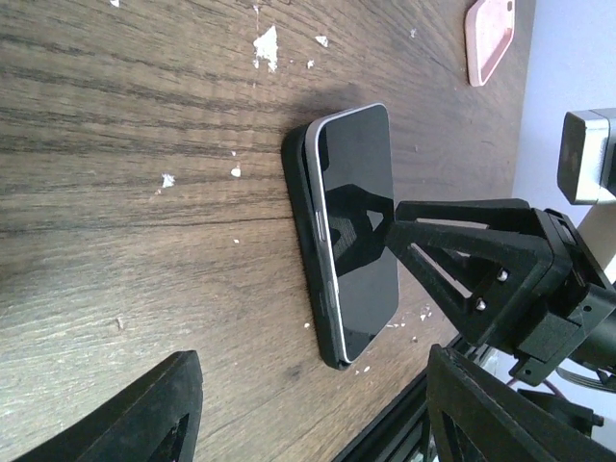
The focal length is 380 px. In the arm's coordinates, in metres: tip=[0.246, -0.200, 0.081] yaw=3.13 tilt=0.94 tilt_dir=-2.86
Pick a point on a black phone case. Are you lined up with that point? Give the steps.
Black phone case: pixel (300, 207)
Spot straight below the gripper: (153, 305)
Offset right in the image ≈ 0.079 m
Offset up in the image ≈ 0.029 m
Image right, in the arm's axes = (cos(yaw), sin(yaw)) = (cos(3.13), sin(3.13)) = (-1.000, 0.012)
Image up, in the arm's axes = (-sin(yaw), cos(yaw)) = (-0.012, -1.000)
Move = offset right × image right + offset up × image up = 0.079 × (-1.000, 0.012) + 0.029 × (-0.012, -1.000) = (-0.079, -0.028) m
Target = tip + move = (0.246, -0.200) + (-0.079, -0.028) = (0.167, -0.228) m
Length of the move = √((-0.079)² + (-0.028)²) = 0.084 m
Lined up (within 0.02 m)? 0.084 ≥ 0.02, so no
